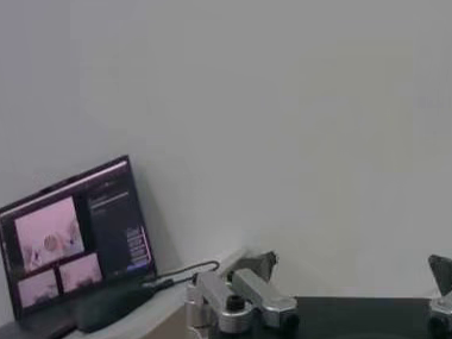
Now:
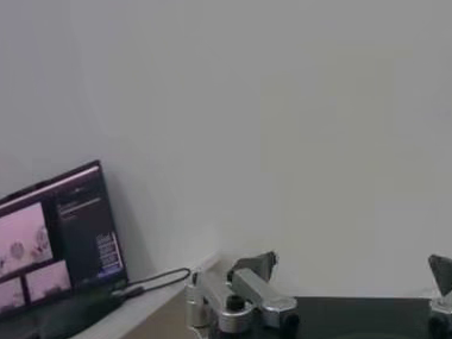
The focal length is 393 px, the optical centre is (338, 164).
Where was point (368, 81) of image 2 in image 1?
[393, 73]
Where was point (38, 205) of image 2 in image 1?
[70, 199]
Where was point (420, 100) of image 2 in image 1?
[447, 91]
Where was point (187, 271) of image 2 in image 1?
[215, 264]
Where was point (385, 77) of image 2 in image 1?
[411, 69]
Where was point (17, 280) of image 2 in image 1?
[51, 271]
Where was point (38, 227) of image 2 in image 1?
[70, 221]
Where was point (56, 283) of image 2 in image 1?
[88, 275]
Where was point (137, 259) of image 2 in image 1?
[165, 252]
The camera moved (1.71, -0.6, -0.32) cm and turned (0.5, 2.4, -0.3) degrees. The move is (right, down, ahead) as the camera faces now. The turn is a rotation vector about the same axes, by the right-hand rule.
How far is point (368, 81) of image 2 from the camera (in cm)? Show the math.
Same point in image 1: (393, 73)
Lens distortion: small
With the camera's turn undone = (393, 73) rotated by (-0.5, -2.4, 0.3) degrees = (377, 77)
Parallax in x = 377 - 368 = 9 px, too small to triangulate
Estimated depth ≈ 72.7 cm
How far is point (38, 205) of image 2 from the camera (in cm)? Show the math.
Same point in image 1: (70, 199)
Lens distortion: small
With the camera's turn undone = (70, 199) rotated by (-0.5, -2.4, 0.3) degrees = (45, 202)
Parallax in x = 45 - 38 = 7 px, too small to triangulate
Estimated depth ≈ 82.6 cm
